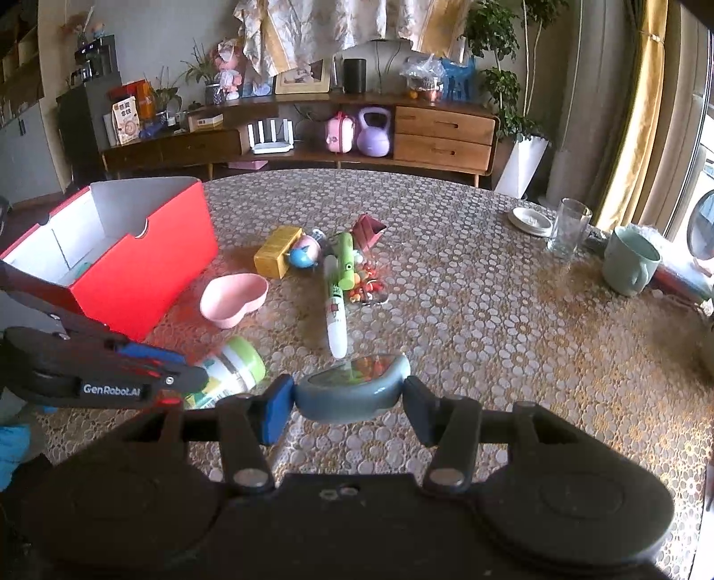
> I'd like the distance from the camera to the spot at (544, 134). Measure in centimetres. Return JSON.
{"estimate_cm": 136.2}
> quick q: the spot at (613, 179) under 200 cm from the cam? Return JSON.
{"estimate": true}
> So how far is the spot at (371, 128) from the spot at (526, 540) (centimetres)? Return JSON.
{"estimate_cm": 174.6}
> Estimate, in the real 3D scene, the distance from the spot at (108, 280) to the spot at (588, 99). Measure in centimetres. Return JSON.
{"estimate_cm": 187.2}
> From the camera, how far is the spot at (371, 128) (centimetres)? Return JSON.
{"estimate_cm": 151.4}
